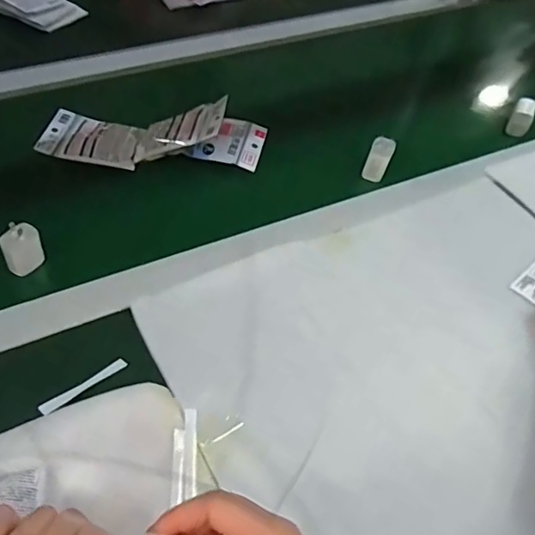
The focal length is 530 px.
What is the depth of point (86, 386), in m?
0.507
